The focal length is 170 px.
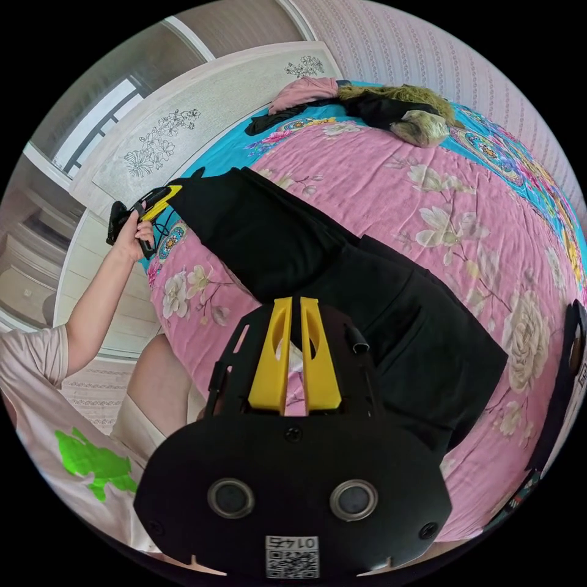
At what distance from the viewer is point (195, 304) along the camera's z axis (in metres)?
0.32

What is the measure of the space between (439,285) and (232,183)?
21.54 inches

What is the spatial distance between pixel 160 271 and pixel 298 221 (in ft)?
1.39

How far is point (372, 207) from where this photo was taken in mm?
262

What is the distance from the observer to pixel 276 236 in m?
0.30

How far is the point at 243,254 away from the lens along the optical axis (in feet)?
1.01

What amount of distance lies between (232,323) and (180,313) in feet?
0.51

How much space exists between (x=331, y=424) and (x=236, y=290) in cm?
27.7

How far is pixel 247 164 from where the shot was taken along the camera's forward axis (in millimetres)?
449

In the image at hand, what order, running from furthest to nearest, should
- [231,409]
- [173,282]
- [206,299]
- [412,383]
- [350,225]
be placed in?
1. [173,282]
2. [206,299]
3. [350,225]
4. [412,383]
5. [231,409]

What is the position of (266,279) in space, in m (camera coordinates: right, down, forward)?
(-0.046, -0.033, 0.275)

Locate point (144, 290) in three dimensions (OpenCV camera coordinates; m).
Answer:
(-1.079, -0.073, 0.954)

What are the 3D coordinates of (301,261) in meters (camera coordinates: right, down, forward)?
(0.011, -0.062, 0.268)

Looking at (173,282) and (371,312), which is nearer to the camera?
(371,312)

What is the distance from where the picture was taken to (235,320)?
0.28 metres

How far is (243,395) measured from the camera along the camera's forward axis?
2.40 inches

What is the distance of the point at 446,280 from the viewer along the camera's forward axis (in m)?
0.20

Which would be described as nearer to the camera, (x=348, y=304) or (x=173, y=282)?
(x=348, y=304)

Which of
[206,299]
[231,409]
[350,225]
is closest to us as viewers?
[231,409]

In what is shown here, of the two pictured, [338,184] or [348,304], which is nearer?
[348,304]

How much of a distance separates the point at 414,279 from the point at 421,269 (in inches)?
1.05

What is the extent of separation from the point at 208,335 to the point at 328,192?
36.0 centimetres

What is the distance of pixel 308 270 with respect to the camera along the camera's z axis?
0.26 metres
